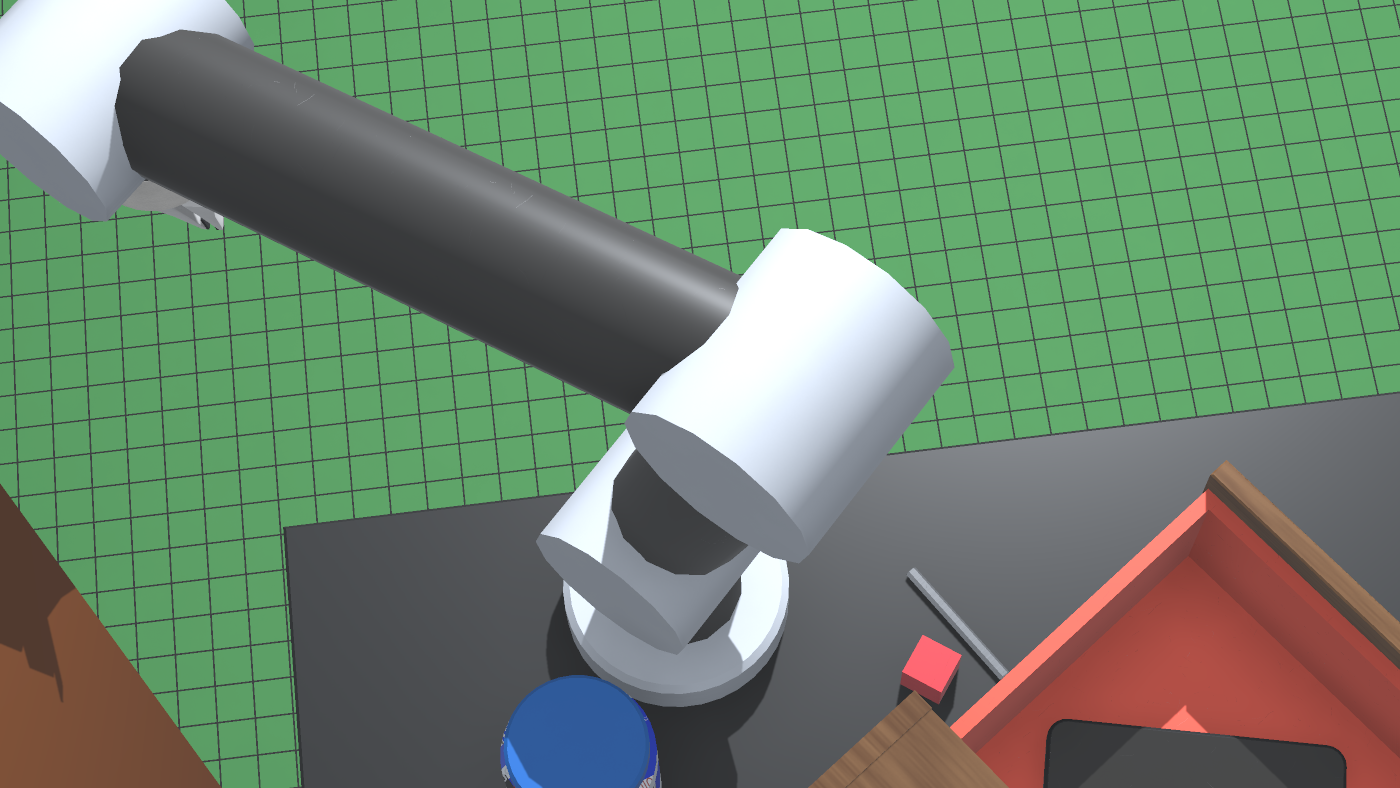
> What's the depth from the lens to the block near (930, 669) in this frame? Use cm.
159
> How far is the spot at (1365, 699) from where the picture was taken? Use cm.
145
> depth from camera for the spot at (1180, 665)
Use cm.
149
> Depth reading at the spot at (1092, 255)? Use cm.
259
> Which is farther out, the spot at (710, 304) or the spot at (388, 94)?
spot at (388, 94)
